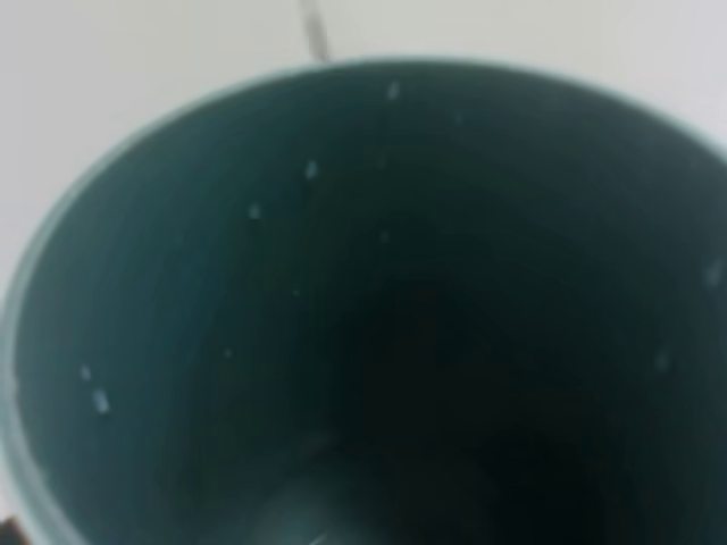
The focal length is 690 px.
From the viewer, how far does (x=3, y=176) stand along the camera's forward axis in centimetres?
40.0

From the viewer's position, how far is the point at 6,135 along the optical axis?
0.402m
